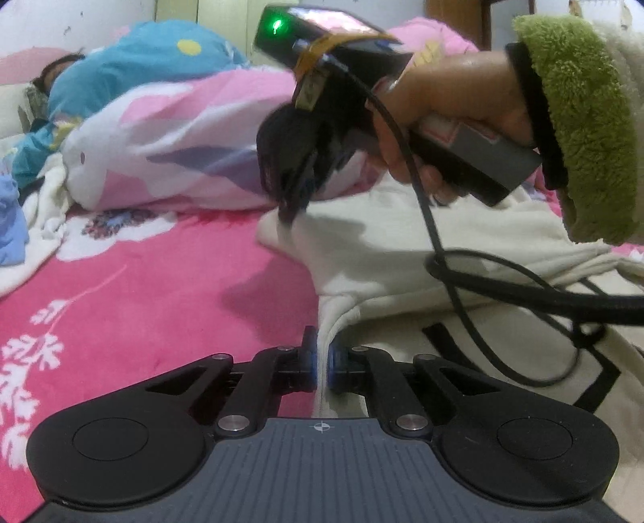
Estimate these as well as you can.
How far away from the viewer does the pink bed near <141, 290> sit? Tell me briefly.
I'd estimate 22.1 cm.
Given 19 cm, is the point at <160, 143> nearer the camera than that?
No
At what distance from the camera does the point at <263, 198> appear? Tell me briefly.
Roughly 36.4 cm.
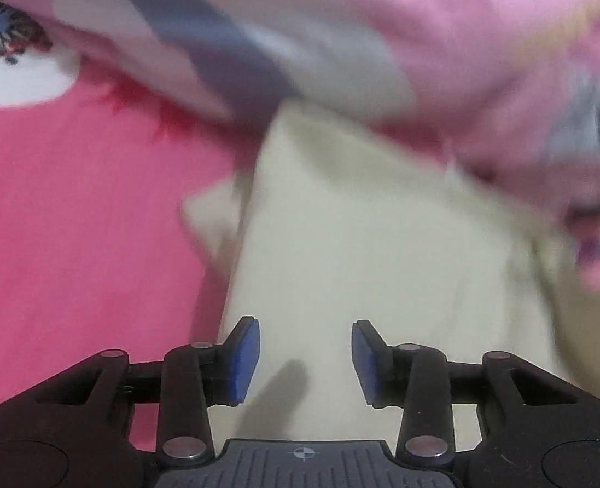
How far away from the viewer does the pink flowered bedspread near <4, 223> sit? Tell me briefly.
I'd estimate 16.8 cm.
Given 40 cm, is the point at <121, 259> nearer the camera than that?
Yes
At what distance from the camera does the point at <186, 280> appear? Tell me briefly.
Roughly 21.3 cm.
